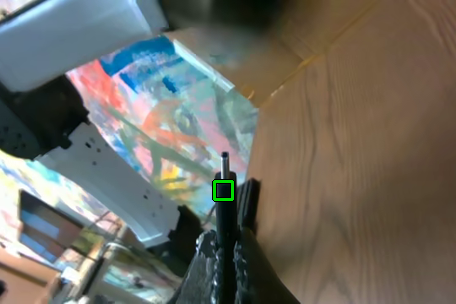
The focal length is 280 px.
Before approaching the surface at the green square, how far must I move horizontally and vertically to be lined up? Right by 0.0 inches / up by 0.9 inches
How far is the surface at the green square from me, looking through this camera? ~3.5 inches
